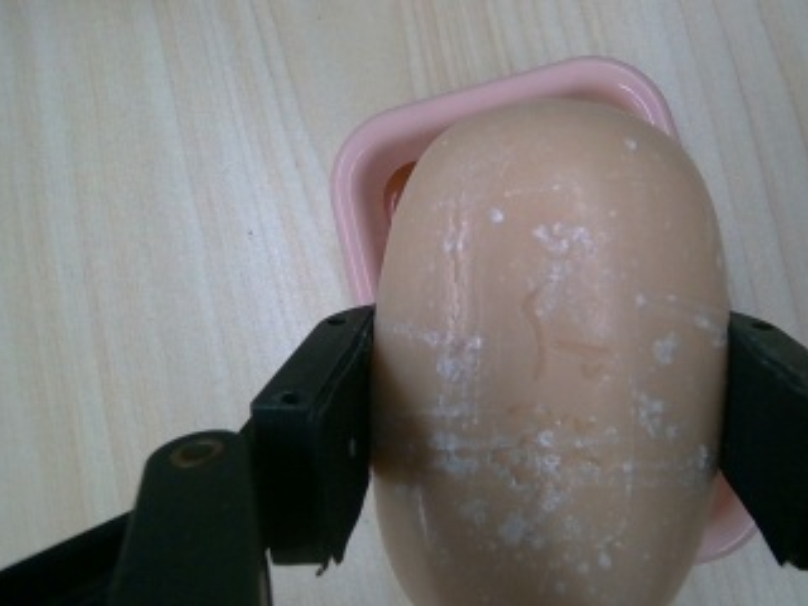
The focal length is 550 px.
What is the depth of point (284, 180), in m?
0.169
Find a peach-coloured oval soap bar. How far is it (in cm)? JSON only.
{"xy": [554, 342], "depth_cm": 7.2}
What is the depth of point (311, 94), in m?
0.170
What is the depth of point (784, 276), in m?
0.158
